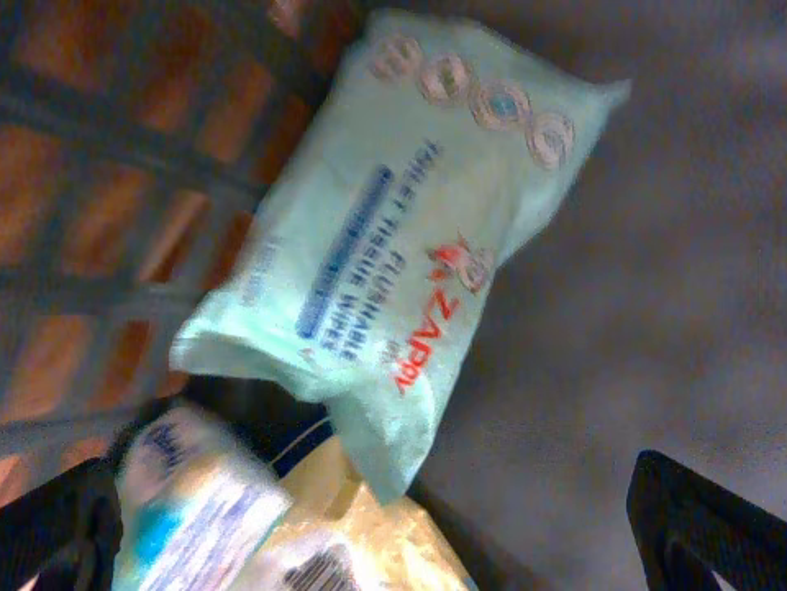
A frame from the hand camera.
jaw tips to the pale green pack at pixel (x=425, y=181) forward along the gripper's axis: 5.9 cm
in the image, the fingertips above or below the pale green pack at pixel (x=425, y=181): below
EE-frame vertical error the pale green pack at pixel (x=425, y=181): up by 4.0 cm
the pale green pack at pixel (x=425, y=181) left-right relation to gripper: right
